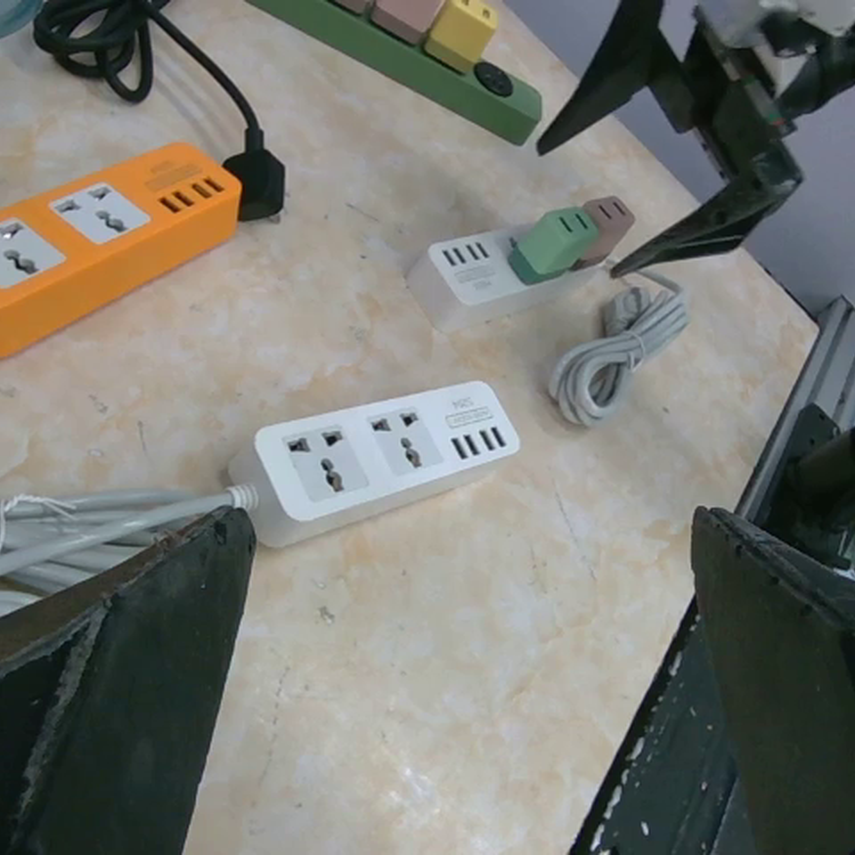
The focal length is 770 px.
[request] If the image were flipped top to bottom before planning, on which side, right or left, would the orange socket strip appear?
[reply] Left
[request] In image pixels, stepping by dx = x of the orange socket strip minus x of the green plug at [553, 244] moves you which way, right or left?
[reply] Left
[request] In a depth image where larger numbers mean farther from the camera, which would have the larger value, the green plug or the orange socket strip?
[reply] The green plug
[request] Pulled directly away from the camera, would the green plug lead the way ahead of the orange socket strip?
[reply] Yes
